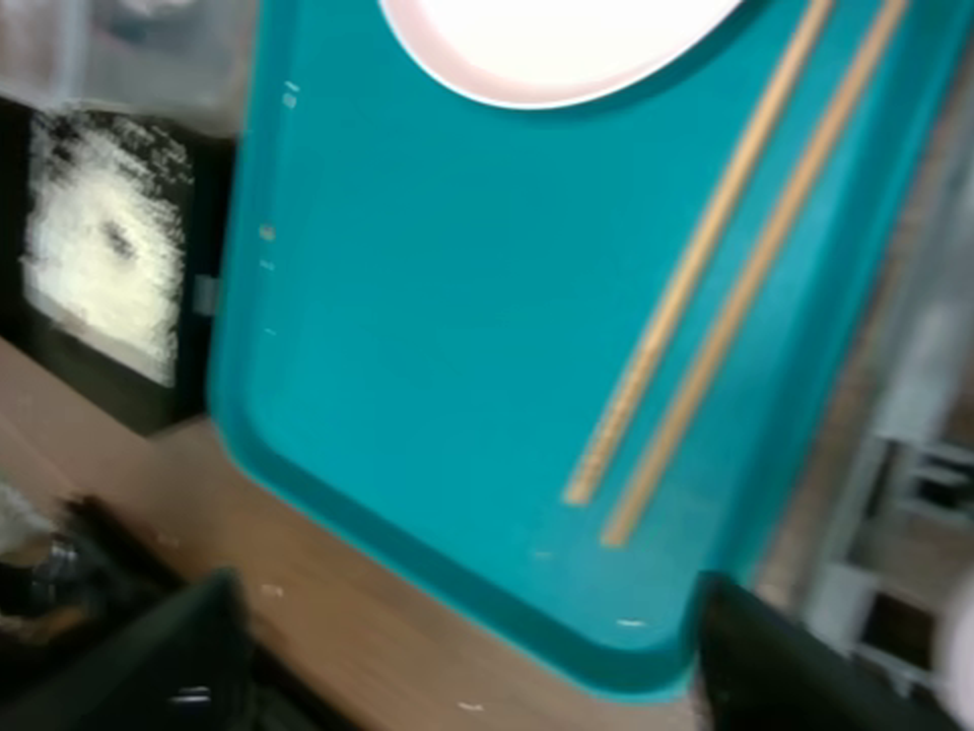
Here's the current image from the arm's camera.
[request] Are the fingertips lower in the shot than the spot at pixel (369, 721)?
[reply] No.
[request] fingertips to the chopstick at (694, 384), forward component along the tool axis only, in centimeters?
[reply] 15 centimeters.
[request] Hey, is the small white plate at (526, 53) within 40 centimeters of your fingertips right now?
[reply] Yes.
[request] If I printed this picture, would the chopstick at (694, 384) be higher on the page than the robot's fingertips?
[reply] Yes.
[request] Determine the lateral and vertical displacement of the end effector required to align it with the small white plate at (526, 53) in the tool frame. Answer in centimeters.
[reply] 2 centimeters right, 7 centimeters up.
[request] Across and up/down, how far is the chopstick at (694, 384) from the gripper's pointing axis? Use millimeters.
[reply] 85 millimeters right, 38 millimeters down.
